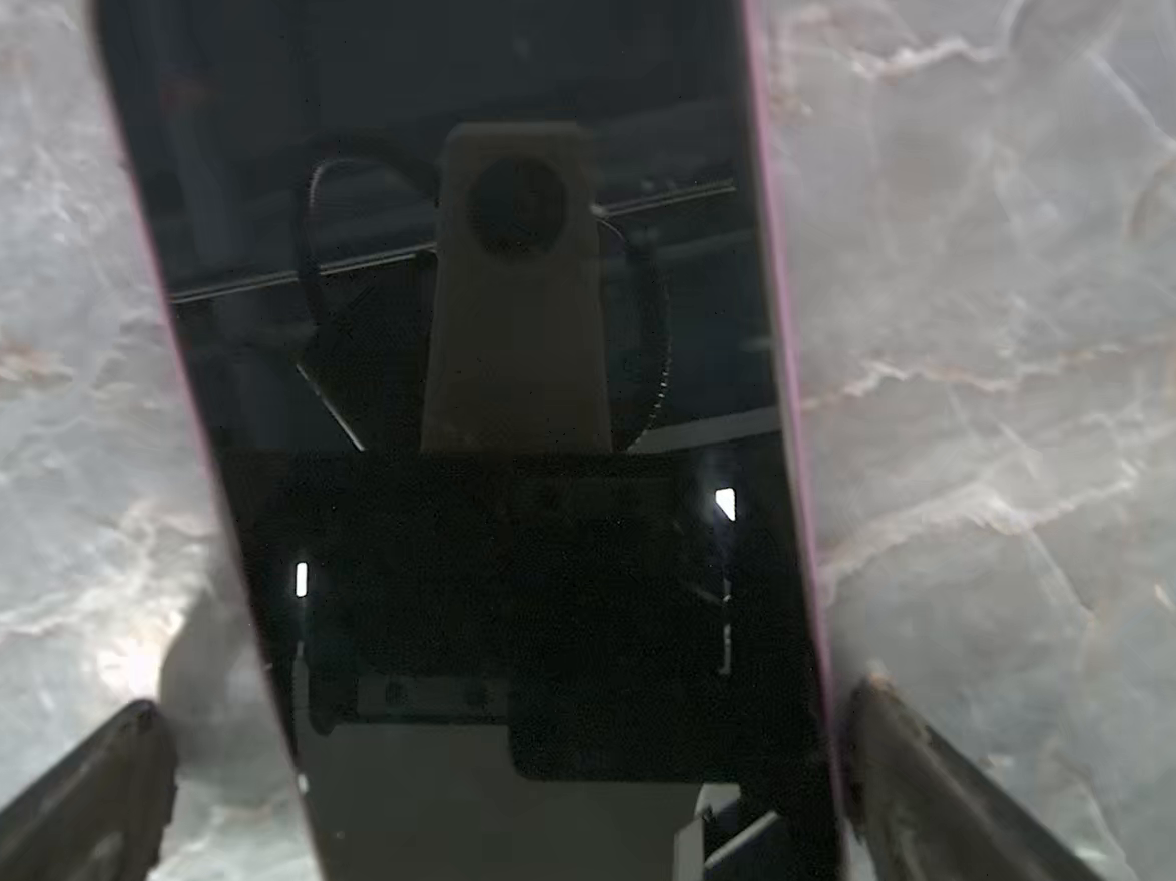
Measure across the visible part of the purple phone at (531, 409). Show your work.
Physical size ≈ 7.8 cm
Edges: (210, 458), (795, 370)
Apparent size = √((795 − 210)² + (458 − 370)²) = 592 px
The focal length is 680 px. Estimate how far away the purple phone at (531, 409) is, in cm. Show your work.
Distance = focal length × physical size / apparent size = 680 × 7.8 / 592 = 9.0 cm
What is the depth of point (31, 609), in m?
0.10
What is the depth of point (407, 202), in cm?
8.5
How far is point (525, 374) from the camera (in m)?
0.09
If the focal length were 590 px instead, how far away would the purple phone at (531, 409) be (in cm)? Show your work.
Distance = focal length × physical size / apparent size = 590 × 7.8 / 592 = 7.8 cm
